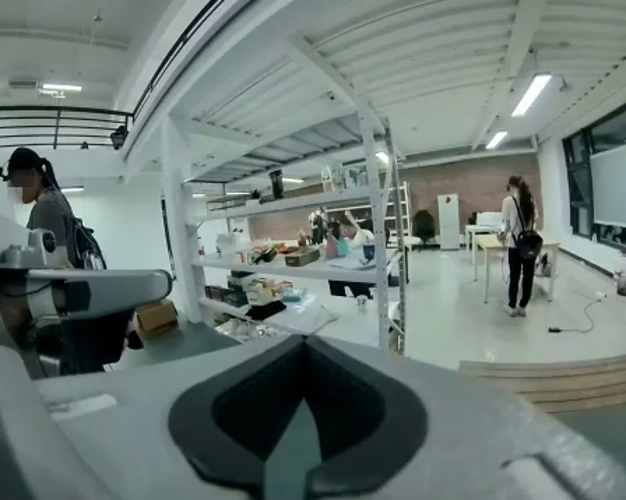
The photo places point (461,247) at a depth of 16.9 feet.
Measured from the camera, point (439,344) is 6.1 feet away.
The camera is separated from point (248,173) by 6.7 feet.
